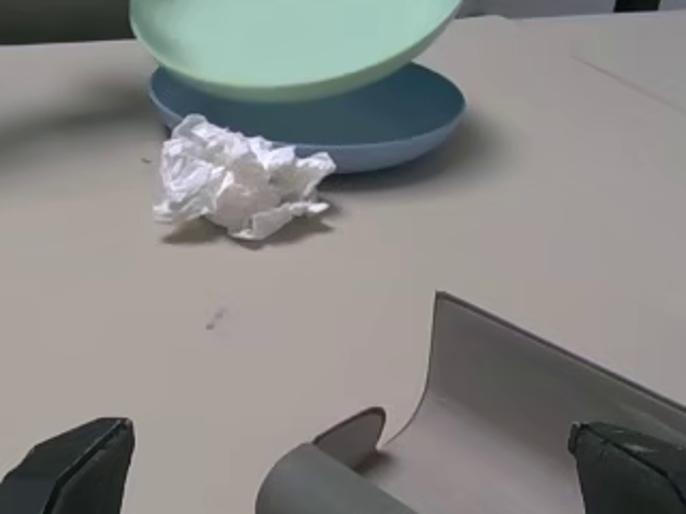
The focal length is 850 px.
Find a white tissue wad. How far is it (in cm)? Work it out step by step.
Position in the image: (234, 178)
Edge pixels: (233, 235), (254, 137)
Size in the image = sqrt((254 - 233)^2 + (235 - 137)^2) = 100 px
Real size ≈ 5.0 cm
Depth = focal length * real size / size in the image = 850 * 5.0 / 100 = 42.5 cm
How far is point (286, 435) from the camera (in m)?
0.294
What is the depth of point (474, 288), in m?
0.385
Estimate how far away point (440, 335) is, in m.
0.285
